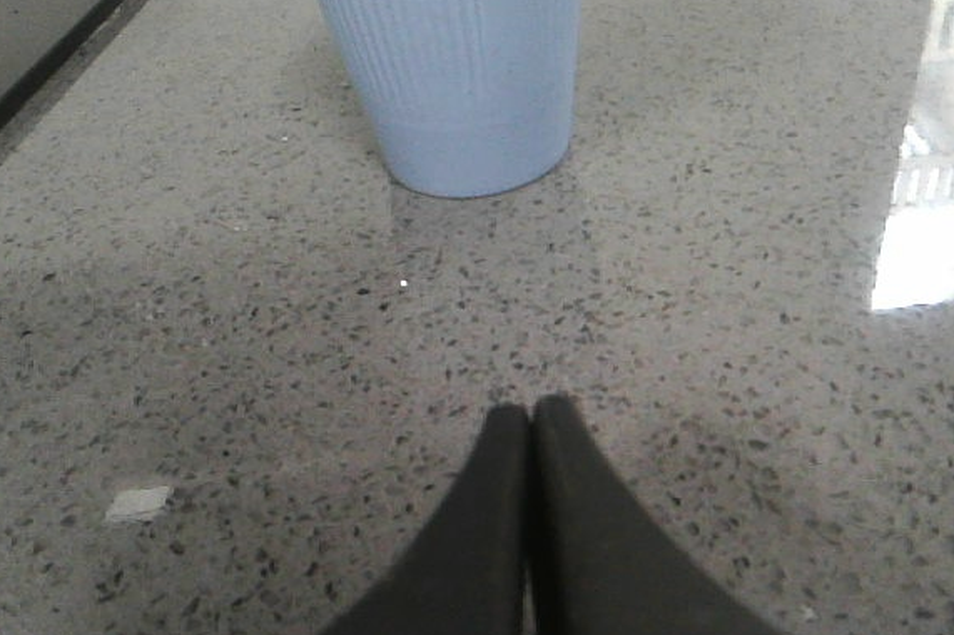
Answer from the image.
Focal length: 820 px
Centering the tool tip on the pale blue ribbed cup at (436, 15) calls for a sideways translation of 2.2 cm left.
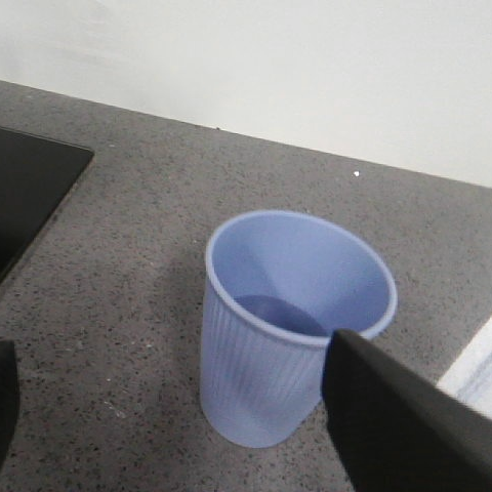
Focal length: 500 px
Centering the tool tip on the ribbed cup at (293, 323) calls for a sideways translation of 6.5 cm right.
